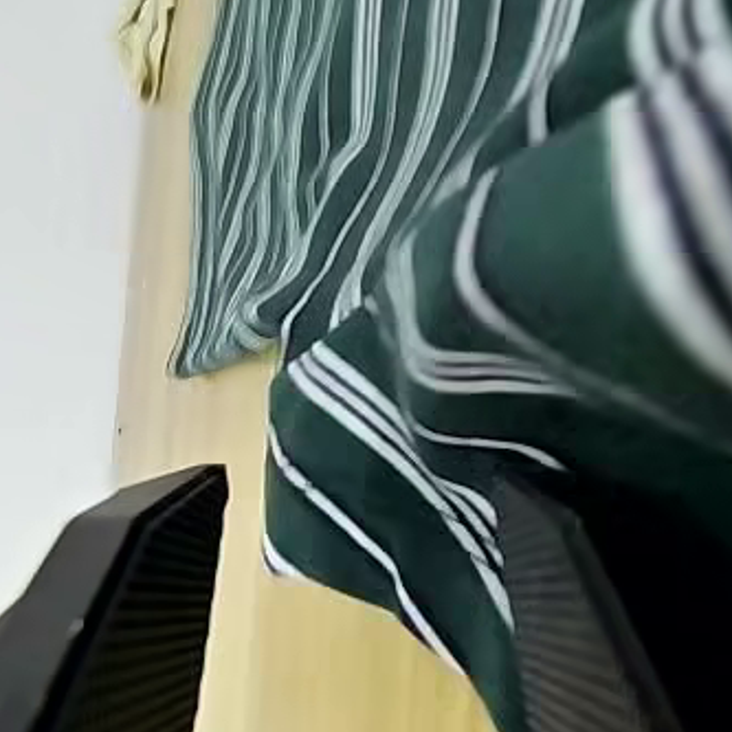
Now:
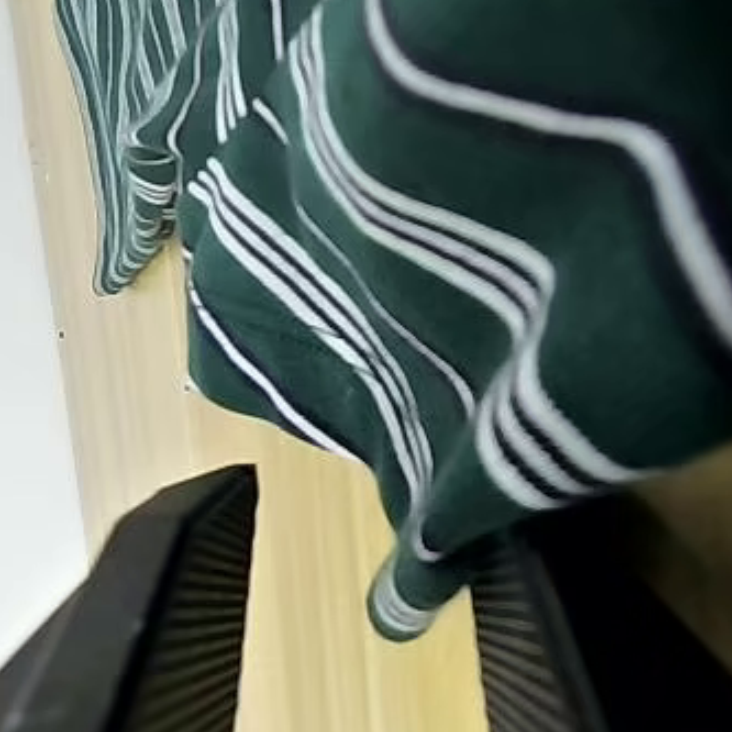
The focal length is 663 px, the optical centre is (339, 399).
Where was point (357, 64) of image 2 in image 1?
moved
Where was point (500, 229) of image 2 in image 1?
moved
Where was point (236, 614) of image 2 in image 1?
on the gripper
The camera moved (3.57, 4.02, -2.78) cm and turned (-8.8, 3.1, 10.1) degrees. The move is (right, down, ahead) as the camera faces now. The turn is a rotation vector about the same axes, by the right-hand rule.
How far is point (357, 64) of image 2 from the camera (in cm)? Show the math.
In image 1: it moved, so can't triangulate
Depth ~ 6.3 cm
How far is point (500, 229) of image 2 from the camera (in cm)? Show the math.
In image 1: it moved, so can't triangulate
Depth ~ 6.2 cm
